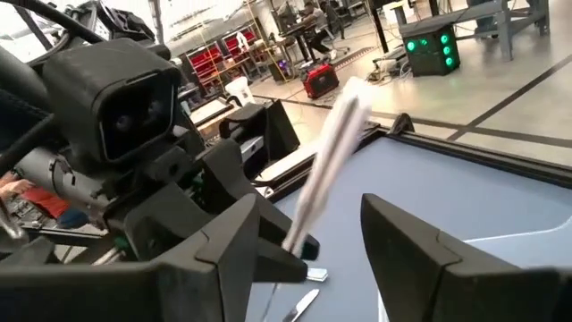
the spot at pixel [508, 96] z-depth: 217.3 cm.
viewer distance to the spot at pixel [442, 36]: 295.4 cm.
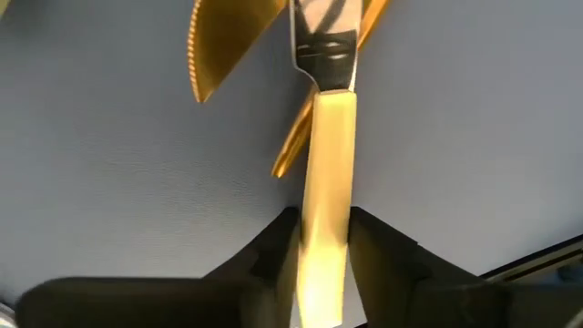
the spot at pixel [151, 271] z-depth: 11.4 cm.
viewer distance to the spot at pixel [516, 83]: 10.0 cm.
